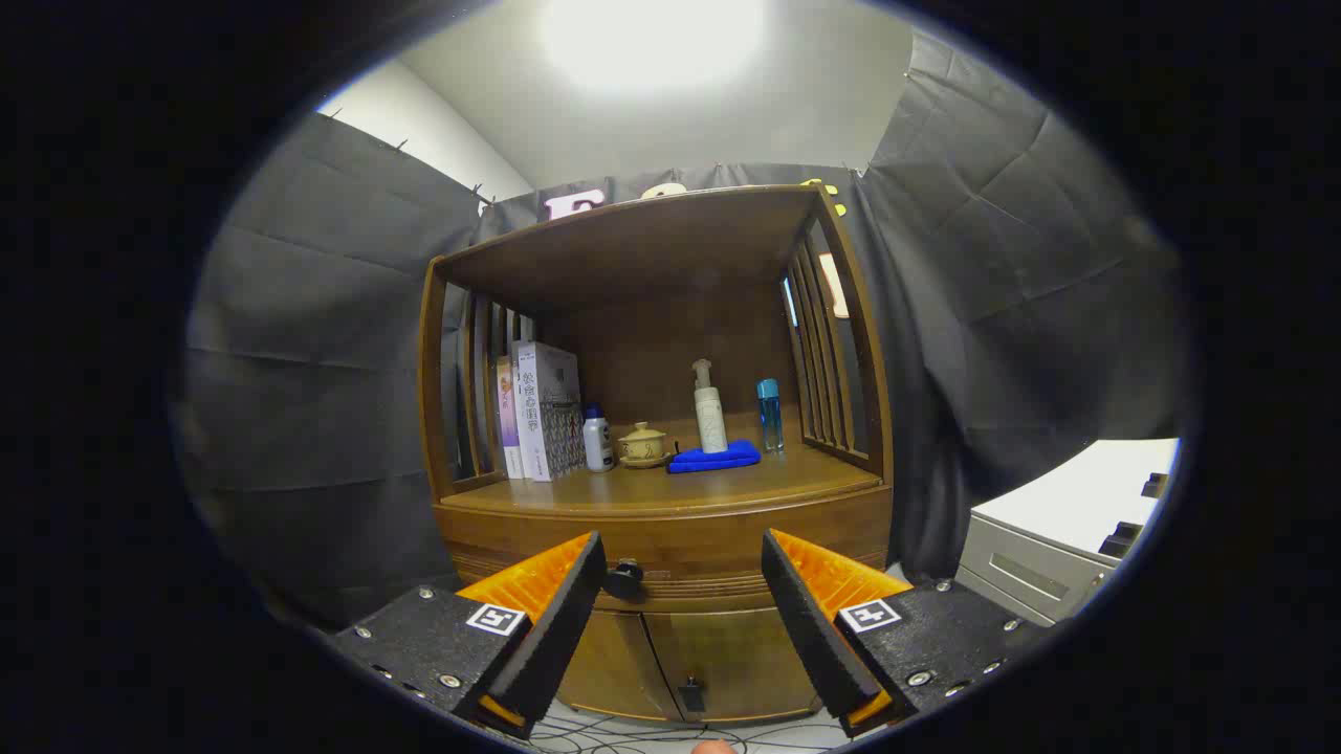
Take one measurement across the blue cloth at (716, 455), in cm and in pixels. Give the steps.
Physical span ≈ 13.1 cm
Edges: (670, 462), (757, 450)
Span in pixels = √((757 − 670)² + (462 − 450)²) = 88 px
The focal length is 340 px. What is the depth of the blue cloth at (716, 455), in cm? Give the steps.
Depth = focal length × physical span / span in pixels = 340 × 13.1 / 88 = 50.6 cm
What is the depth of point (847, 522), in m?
0.28
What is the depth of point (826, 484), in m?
0.33
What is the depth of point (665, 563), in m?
0.30
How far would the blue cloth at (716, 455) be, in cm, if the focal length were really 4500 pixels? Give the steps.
Depth = focal length × physical span / span in pixels = 4500 × 13.1 / 88 = 669.9 cm
